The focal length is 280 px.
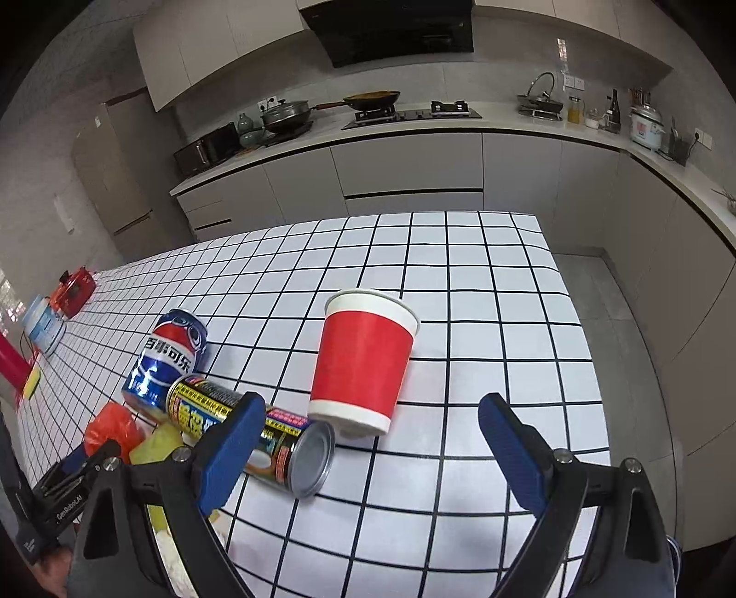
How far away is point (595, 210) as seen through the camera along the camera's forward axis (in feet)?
3.847

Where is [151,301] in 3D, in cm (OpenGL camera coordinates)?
(-38.5, 2.9, -38.7)

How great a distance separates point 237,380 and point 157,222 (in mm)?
2171

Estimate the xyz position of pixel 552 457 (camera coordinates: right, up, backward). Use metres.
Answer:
(0.055, -0.043, -0.065)

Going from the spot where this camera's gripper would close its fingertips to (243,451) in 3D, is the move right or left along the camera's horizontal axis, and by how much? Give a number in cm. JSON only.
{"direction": "left", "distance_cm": 4.7}

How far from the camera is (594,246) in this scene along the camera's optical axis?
1.349 metres

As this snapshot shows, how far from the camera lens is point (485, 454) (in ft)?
0.523

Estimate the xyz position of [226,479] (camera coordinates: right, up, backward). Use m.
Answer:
(-0.046, -0.052, -0.071)

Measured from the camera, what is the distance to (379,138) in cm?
120.6

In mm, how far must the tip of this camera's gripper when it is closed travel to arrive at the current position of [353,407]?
27

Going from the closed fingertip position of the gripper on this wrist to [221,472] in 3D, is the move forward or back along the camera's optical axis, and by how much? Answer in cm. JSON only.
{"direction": "back", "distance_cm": 6.0}

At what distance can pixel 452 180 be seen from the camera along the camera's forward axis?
1.310 metres

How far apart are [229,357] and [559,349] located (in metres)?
0.308

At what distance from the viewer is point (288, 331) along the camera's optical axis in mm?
268

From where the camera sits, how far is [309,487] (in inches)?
5.97

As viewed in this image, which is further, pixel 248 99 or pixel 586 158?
pixel 248 99

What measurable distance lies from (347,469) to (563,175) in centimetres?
163.2

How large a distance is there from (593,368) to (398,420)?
0.168 m

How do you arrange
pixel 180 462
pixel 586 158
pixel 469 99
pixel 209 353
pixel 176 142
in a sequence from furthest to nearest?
pixel 176 142
pixel 469 99
pixel 586 158
pixel 209 353
pixel 180 462

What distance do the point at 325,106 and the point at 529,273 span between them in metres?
1.487

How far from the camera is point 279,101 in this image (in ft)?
4.440

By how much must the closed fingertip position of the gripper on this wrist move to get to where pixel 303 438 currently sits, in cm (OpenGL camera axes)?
(-3.8, -3.0, -1.4)

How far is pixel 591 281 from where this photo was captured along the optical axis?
129.7 cm

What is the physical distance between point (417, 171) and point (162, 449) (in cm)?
149.3

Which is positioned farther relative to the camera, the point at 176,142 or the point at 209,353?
the point at 176,142

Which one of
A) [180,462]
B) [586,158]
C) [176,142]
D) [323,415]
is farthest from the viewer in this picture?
[176,142]

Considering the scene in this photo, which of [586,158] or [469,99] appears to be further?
[469,99]
